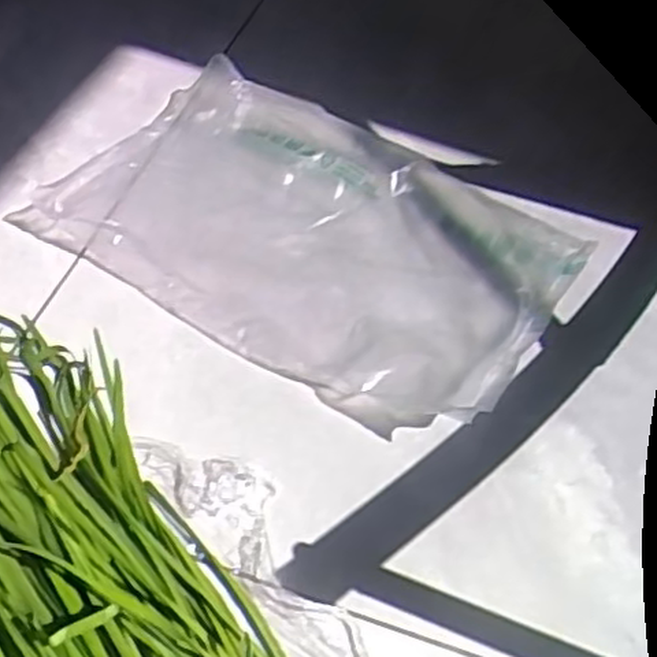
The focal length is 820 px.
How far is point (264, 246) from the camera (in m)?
0.565
